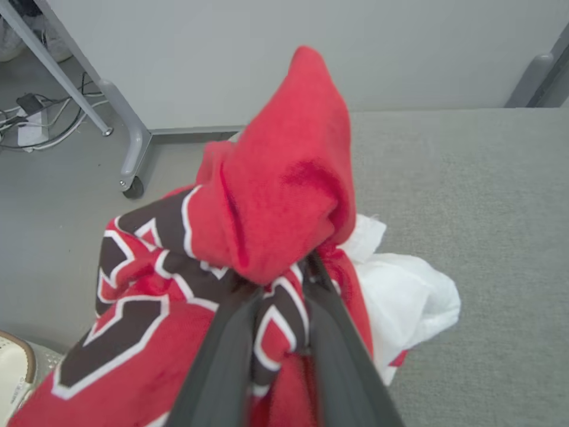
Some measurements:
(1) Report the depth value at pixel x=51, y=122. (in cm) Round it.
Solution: Around 113 centimeters.
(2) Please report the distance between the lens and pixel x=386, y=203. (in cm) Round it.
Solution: The camera is 29 centimeters from pixel x=386, y=203.
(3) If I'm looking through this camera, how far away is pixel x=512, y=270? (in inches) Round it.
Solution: About 9 inches.
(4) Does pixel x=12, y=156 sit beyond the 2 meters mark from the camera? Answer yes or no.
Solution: no
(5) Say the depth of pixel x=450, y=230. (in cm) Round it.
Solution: Around 26 centimeters.
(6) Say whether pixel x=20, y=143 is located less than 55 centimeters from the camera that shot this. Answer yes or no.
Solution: no
